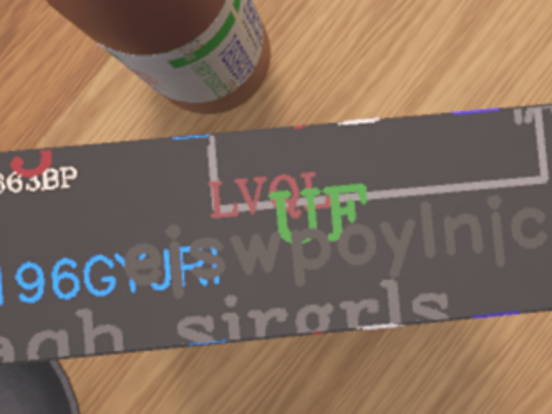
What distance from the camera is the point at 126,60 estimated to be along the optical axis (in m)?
0.398

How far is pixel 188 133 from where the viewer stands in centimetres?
52.9

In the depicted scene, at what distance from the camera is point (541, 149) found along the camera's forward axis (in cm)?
20.7

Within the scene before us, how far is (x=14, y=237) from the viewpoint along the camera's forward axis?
0.220 m

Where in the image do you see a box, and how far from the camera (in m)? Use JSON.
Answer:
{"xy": [217, 239], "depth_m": 0.214}

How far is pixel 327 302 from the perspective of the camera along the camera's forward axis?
0.691 feet

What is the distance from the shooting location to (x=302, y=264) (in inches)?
8.34

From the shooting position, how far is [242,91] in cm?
50.2

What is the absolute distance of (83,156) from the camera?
219mm
